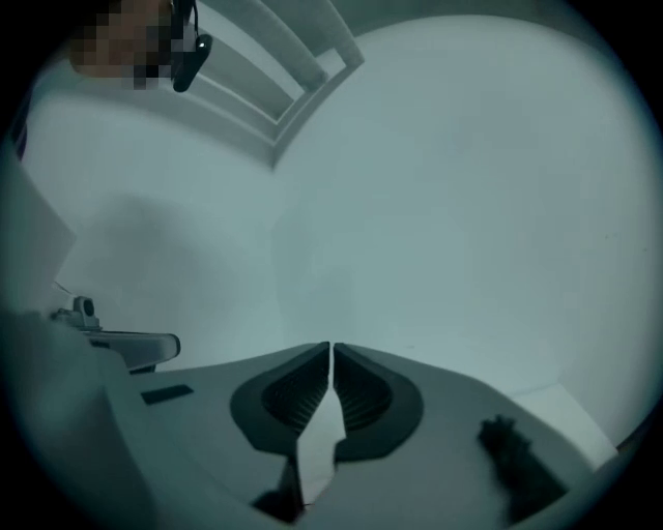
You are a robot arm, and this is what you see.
[request] Is the spot at pixel 448,248 nearer the camera than the spot at pixel 314,127 is? Reply YES or NO.
[reply] YES
[request] Can you estimate how far the spot at pixel 267,314 is from the spot at pixel 314,127? I need it in inches. Reply in plain English.
[reply] Straight line: 28 inches.
[request] From this vantage point, how far off is the spot at pixel 230,151? I need it in inches. Reply in plain English.
[reply] Roughly 17 inches from the viewpoint.
[request] Measure the spot at pixel 230,151 to the spot at pixel 448,345, straight line. I need it in inches. Reply in plain English.
[reply] Approximately 34 inches.
[request] Find the depth of the spot at pixel 267,314. I need it in inches. Reply in plain English.
[reply] Roughly 20 inches.
